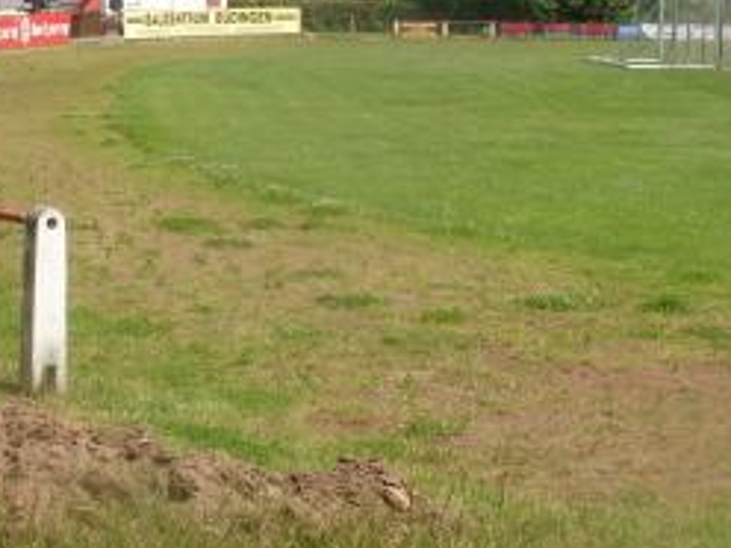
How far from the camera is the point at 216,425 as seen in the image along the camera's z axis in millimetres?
9557

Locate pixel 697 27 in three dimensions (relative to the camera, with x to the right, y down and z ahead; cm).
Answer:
(887, -659, 5089)

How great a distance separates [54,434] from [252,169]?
1612 centimetres

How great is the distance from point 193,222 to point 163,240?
1317 mm

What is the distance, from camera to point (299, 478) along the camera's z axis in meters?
7.28

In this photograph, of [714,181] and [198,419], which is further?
[714,181]

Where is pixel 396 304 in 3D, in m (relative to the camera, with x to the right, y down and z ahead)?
(0.22, 0.22, 13.65)

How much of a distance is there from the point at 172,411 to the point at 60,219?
3.99 ft

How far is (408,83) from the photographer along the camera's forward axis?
4380 cm

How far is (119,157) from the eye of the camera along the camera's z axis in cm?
2485

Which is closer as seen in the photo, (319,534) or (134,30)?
(319,534)

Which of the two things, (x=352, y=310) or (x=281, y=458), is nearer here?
(x=281, y=458)

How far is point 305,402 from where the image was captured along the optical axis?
10.4 m

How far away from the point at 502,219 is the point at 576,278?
3650mm

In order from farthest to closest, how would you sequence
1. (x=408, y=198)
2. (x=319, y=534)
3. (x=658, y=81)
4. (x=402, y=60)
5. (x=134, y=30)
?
(x=134, y=30)
(x=402, y=60)
(x=658, y=81)
(x=408, y=198)
(x=319, y=534)

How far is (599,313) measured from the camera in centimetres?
1332

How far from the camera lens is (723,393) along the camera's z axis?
35.2 ft

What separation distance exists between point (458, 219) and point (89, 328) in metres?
6.65

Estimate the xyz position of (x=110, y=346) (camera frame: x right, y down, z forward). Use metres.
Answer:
(-1.61, 0.46, 11.95)

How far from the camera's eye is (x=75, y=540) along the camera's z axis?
225 inches

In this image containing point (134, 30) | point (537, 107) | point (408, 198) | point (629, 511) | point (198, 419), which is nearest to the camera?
point (629, 511)

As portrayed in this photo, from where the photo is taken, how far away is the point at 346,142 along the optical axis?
27.6 m

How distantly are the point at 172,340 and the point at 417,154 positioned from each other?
13.9 metres
